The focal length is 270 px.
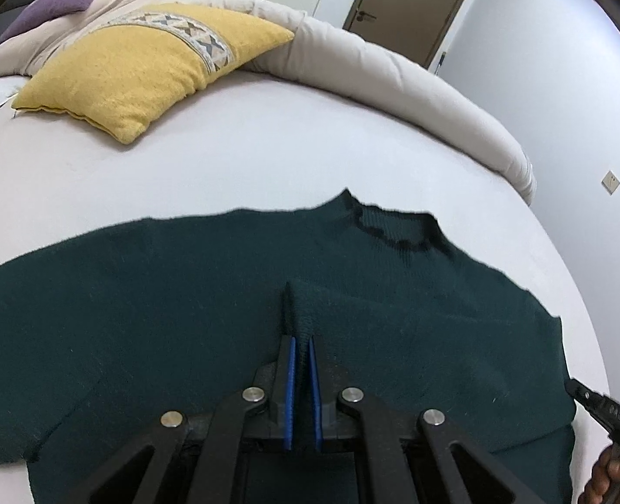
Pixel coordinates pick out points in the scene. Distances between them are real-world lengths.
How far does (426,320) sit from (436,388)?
51 mm

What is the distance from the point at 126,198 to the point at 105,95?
0.161 m

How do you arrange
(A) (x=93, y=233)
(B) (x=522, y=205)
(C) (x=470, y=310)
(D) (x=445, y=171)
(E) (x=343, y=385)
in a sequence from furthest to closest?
(B) (x=522, y=205)
(D) (x=445, y=171)
(C) (x=470, y=310)
(A) (x=93, y=233)
(E) (x=343, y=385)

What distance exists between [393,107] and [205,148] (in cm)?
45.4

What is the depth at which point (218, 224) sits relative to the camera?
0.581ft

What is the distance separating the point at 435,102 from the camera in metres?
0.484

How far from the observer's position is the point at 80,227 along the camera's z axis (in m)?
0.147

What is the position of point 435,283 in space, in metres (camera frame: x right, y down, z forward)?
(0.109, 0.026, 0.211)

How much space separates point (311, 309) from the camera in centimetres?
15.0

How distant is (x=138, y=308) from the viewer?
123 mm

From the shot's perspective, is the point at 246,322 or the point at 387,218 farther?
the point at 387,218

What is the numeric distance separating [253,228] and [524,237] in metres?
0.503

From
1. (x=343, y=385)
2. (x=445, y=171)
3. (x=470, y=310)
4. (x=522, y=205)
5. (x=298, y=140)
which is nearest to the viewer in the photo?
(x=343, y=385)

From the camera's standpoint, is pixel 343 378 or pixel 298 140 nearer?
pixel 343 378

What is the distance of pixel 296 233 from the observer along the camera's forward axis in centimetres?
19.6

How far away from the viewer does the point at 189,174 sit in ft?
0.725

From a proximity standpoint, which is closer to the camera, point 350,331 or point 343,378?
point 343,378

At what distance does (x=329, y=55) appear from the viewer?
44.0 centimetres

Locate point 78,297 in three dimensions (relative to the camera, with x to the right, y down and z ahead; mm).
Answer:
(-137, 24, 111)

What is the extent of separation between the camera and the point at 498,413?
0.135 metres

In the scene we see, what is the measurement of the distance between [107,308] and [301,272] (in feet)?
0.410

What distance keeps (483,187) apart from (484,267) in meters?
0.312

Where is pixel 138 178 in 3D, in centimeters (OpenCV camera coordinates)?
(-15.4, -6.9, 19.8)
